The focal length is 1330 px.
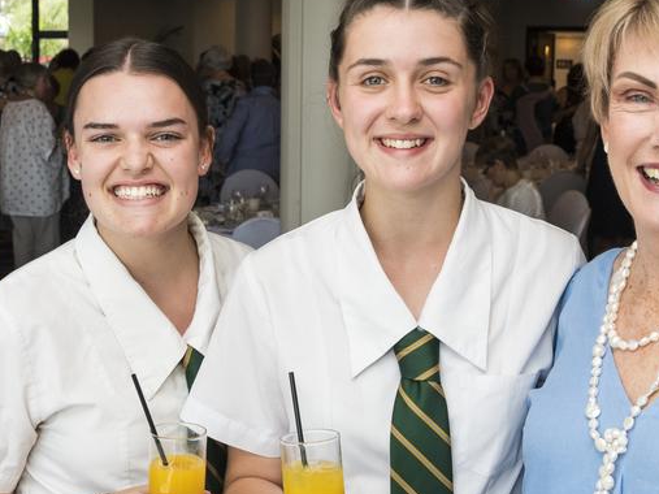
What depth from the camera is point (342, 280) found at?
5.73 ft

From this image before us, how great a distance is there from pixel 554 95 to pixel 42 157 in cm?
847

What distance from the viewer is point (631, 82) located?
1.57 m

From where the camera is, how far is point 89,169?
1.87 meters

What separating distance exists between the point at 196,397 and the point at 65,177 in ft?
27.1

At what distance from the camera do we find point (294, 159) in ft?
22.3

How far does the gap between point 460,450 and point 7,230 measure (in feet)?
37.4

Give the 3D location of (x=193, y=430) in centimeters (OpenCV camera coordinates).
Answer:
(-17, 23, 162)

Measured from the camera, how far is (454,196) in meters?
1.80

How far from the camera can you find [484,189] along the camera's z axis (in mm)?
8372

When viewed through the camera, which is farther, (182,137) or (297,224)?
(297,224)

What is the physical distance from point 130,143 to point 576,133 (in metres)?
14.0

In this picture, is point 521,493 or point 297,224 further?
point 297,224

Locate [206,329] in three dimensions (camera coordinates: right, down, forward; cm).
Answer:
(-17, 12, 185)

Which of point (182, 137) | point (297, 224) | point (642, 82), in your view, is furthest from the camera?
point (297, 224)

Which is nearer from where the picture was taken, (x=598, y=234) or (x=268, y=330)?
(x=268, y=330)

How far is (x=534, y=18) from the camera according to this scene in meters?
22.2

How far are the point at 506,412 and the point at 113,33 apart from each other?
2276cm

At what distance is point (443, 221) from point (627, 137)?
0.32 meters

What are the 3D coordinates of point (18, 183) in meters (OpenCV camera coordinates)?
(-2.24, -0.45, 9.53)

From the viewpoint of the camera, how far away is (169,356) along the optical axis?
5.99 feet

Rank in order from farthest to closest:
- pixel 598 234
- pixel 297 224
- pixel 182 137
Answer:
pixel 598 234
pixel 297 224
pixel 182 137

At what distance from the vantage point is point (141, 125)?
185cm
